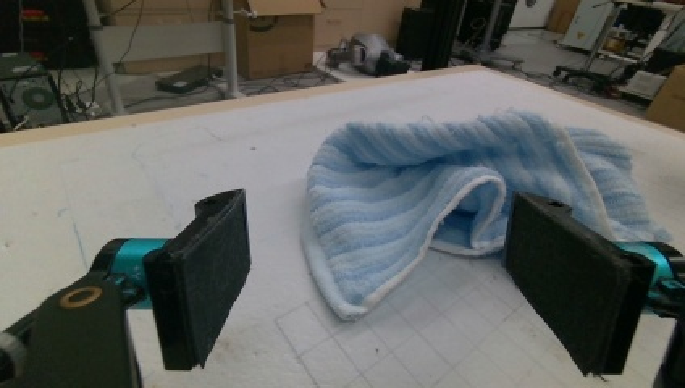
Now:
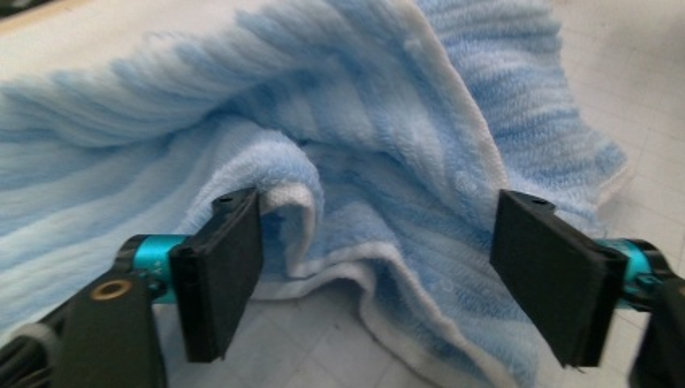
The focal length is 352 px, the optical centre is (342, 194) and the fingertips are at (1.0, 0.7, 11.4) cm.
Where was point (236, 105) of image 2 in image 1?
[445, 159]
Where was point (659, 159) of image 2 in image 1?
out of view
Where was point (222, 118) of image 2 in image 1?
[436, 163]
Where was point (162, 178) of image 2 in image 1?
[395, 186]
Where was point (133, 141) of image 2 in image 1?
[387, 164]
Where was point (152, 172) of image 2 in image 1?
[390, 182]
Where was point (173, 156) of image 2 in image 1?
[402, 177]
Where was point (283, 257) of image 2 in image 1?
[469, 233]
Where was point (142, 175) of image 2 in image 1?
[385, 183]
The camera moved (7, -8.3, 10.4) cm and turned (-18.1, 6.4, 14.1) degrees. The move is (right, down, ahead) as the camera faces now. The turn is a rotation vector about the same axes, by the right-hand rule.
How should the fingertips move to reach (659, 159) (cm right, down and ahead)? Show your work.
In image 1: out of view, so can't triangulate
Depth: about 17.2 cm
Right of the camera: about 15.7 cm
Down from the camera: about -1.7 cm
Offset = (right, down, depth) - fingertips = (15.7, -1.7, 17.2) - (1.0, 0.7, 11.4) = (14.7, -2.4, 5.8) cm
Between the fingers? no
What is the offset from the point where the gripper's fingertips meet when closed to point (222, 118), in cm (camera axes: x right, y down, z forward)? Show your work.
In image 1: (436, 163)
Lens distortion: small
With the camera's turn undone = (436, 163) rotated by (18.1, -6.4, -14.1) degrees = (376, 27)
Parallax in x = 376 - 222 = 154 px
Pixels from centre = 376 - 342 = 34 px
Depth = (focal length * move right - pixels from centre * move ahead) / parallax = (352 * 7 - 34 * 10.4) / 154 = (2464 - 353.6) / 154 = 2110.4 / 154 = 13.7 cm
Right of the camera = (x - centre x) * depth / focal length = (222 - 342) * 13.7 / 352 = -4.7 cm
Down from the camera = (y - centre y) * depth / focal length = (118 - 194) * 13.7 / 352 = -3.0 cm
Offset = (right, down, depth) - fingertips = (-4.7, -3.0, 13.7) - (1.0, 0.7, 11.4) = (-5.7, -3.7, 2.3) cm
Between the fingers? no
